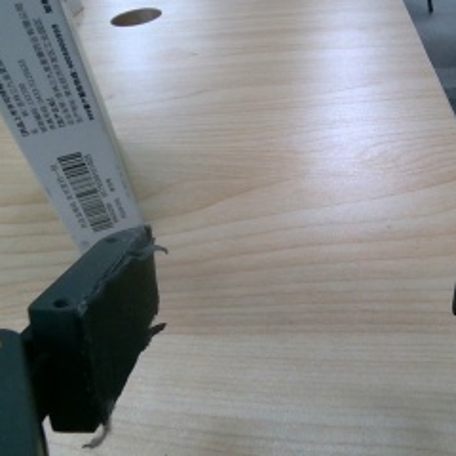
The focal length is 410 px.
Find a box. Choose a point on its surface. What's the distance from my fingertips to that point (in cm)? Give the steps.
Where the fingertips would meet: at (305, 251), depth: about 11.2 cm
Box: at (14, 33), depth: about 11.6 cm
Ahead = object depth - fingertip depth = 11.6 - 11.2 = 0.4 cm
Right of the fingertips: about -8.2 cm
Down from the fingertips: about -6.2 cm
Total distance = sqrt(ahead^2 + right^2 + down^2) = sqrt(0.4^2 + (-8.2)^2 + (-6.2)^2) = 10.3 cm
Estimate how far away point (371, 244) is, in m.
0.165
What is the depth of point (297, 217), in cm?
17.9
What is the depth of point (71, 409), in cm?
6.8
